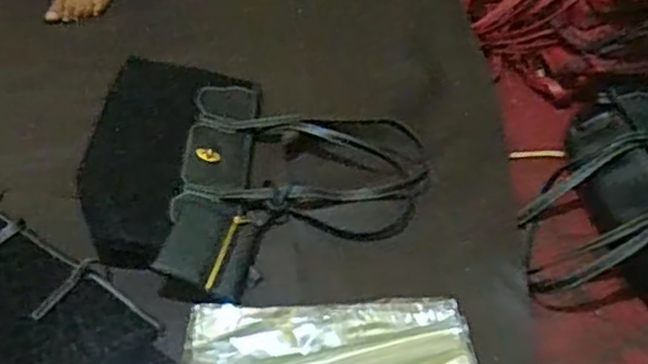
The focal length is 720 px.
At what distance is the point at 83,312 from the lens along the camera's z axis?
0.78 metres

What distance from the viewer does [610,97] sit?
1.17 m

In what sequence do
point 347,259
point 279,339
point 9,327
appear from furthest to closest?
point 347,259 > point 279,339 > point 9,327

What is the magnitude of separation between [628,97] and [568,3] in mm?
188

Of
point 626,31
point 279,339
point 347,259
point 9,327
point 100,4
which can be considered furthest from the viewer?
point 100,4

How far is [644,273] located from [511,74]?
494 mm

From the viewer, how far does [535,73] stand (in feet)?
4.21

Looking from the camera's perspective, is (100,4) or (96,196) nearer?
(96,196)

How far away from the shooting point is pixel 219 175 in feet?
3.35

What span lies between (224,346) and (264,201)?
21.5 centimetres

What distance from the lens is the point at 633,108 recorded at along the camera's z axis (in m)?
1.17

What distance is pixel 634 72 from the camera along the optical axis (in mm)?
1160

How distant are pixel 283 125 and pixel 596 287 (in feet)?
1.54

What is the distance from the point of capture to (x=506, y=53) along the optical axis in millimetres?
1321

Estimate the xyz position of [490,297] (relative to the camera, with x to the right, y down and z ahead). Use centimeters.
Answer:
(20.1, 14.1, 93.1)

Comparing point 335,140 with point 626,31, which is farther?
point 626,31

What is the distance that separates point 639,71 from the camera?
45.46 inches

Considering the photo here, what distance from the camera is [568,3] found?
123.2 cm

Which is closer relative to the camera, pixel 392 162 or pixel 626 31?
pixel 392 162

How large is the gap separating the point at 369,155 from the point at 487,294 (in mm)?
249

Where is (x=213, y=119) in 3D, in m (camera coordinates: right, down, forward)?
(-0.171, -0.097, 1.102)

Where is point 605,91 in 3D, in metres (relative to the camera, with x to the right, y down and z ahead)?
(0.438, -0.145, 1.185)

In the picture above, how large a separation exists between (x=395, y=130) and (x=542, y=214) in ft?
0.77
